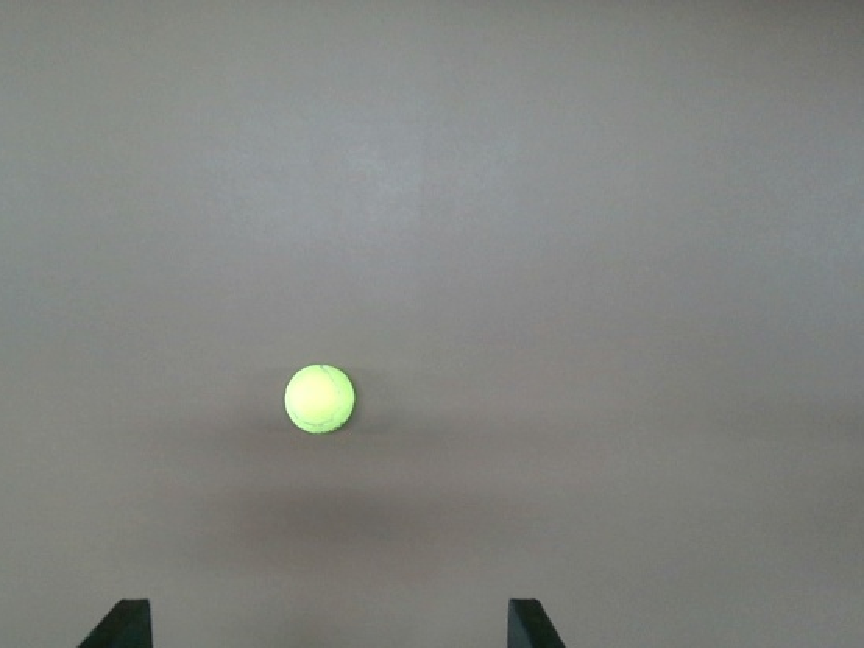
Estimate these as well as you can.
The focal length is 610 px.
What direction, left or right, puts the gripper in line with the yellow-green tennis ball seen at (318, 393)? Answer: left
Forward gap along the gripper's axis between gripper tips and the yellow-green tennis ball seen at (318, 393), in cm? Answer: ~40.0 cm
If I want the jaws centered on the yellow-green tennis ball seen at (318, 393) vertically in the wrist view, how far up or down do I go, in cm? Answer: up 1.6 cm
